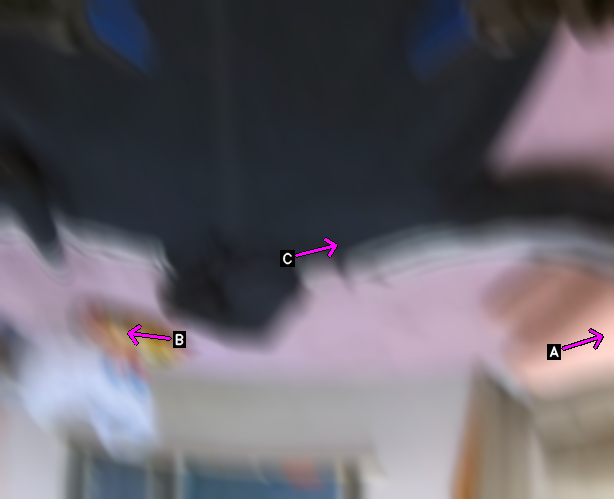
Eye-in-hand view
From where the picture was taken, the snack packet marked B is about 0.861 m away.
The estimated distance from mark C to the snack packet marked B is 0.558 m.
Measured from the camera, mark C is 0.534 m away.
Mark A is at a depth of 0.521 m.
